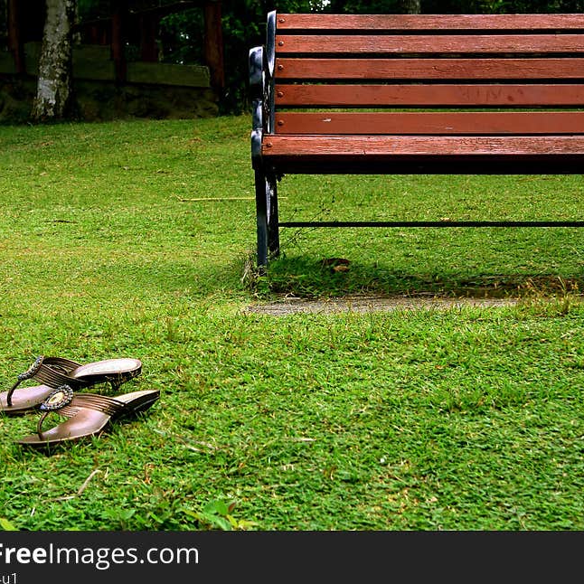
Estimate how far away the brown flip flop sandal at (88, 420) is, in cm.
236.1
